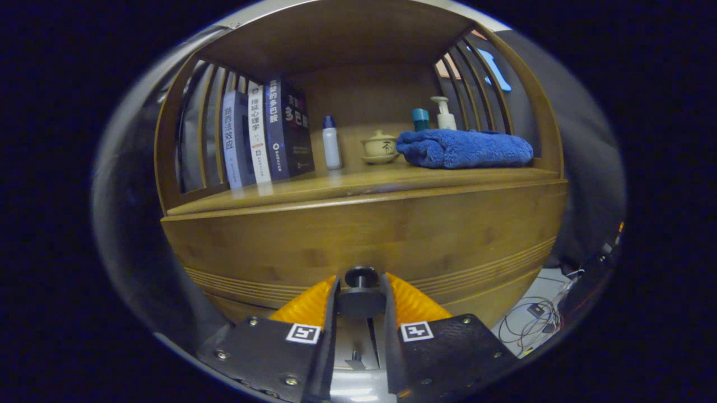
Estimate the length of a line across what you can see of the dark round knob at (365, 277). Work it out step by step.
Real size: about 2.6 cm
Edge pixels: (344, 277), (378, 277)
Size in the image = 378 - 344 = 34 px
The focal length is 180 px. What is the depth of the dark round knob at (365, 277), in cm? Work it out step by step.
Depth = focal length * real size / size in the image = 180 * 2.6 / 34 = 13.8 cm
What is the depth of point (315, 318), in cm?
8.0
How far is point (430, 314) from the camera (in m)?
0.080
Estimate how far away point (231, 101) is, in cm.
23.6
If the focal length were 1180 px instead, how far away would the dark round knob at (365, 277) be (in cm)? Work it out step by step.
Depth = focal length * real size / size in the image = 1180 * 2.6 / 34 = 90.2 cm
